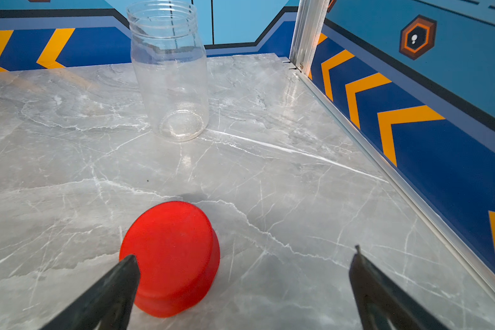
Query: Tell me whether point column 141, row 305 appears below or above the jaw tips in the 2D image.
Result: Below
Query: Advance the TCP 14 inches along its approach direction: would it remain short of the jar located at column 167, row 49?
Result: No
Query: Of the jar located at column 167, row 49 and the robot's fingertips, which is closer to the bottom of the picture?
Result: The robot's fingertips
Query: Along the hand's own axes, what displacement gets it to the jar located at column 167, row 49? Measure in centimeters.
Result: 7.2 centimeters left, 7.4 centimeters up and 14.7 centimeters forward
